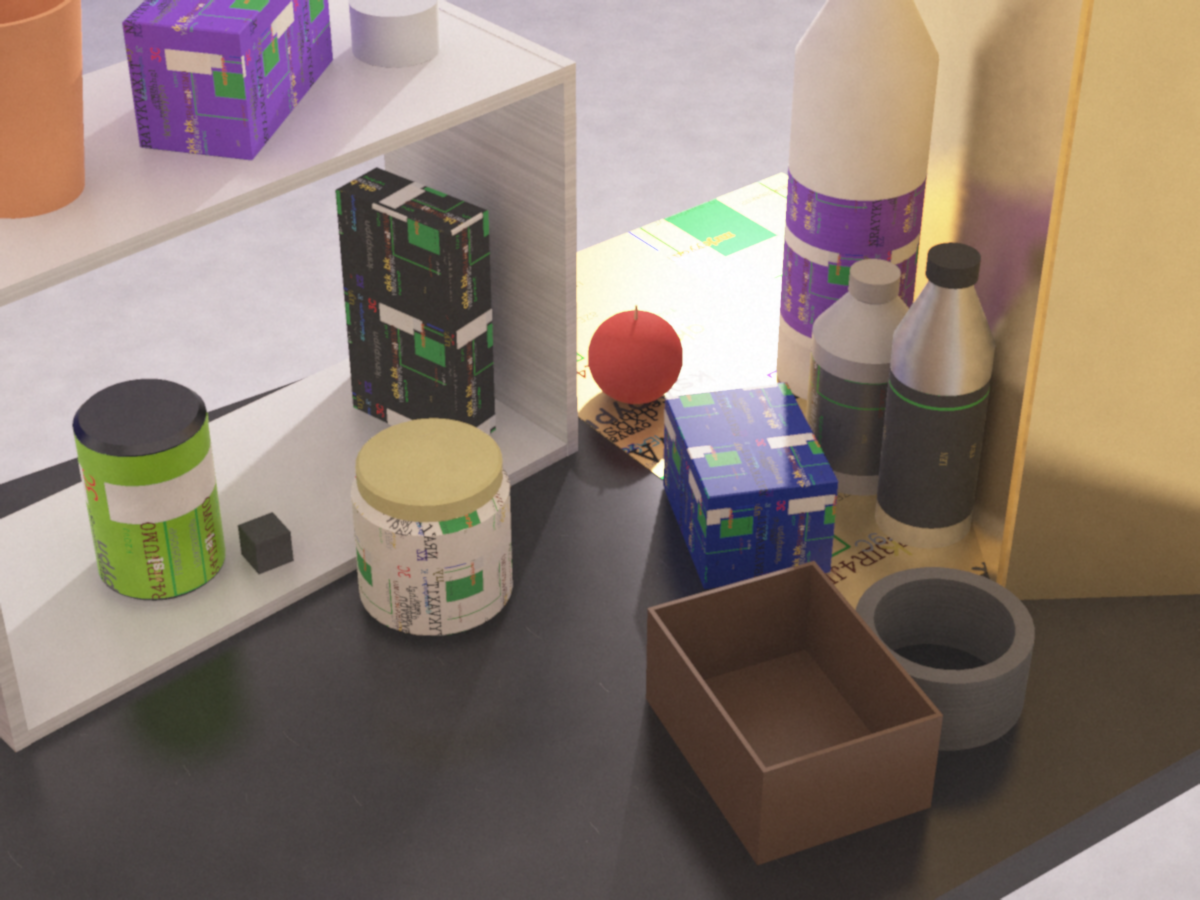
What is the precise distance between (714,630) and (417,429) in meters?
0.206

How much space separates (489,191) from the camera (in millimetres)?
1256

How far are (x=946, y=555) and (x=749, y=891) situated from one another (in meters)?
0.297

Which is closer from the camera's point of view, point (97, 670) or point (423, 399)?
point (97, 670)

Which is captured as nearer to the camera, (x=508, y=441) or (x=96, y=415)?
(x=96, y=415)

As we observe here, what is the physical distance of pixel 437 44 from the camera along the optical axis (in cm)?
116.3

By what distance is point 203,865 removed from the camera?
3.362 feet

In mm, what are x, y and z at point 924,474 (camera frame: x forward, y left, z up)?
(1201, -191, -14)

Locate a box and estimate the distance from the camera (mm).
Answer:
(747, 483), 1170 mm

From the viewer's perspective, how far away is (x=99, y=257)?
0.988 meters

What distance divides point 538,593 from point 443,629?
2.72 inches

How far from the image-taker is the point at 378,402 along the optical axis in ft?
4.321

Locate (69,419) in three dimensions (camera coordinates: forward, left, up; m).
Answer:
(2.486, 0.645, 0.037)

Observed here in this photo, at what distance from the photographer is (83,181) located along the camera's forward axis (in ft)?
3.388

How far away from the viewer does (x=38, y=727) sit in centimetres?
109.4

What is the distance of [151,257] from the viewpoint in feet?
9.194

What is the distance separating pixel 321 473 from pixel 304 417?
0.064m

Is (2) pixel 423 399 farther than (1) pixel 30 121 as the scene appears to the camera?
Yes
